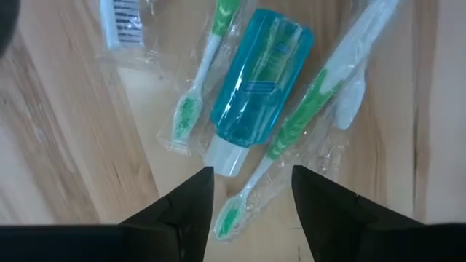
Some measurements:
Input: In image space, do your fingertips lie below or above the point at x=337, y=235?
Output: In the 2D image, the fingertips are above the point at x=337, y=235.
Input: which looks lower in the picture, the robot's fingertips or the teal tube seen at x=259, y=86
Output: In the picture, the robot's fingertips appear lower than the teal tube seen at x=259, y=86.
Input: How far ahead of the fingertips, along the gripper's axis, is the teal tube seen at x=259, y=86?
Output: The teal tube seen at x=259, y=86: 3.4 centimetres.
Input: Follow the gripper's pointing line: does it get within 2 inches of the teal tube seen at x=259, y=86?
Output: yes
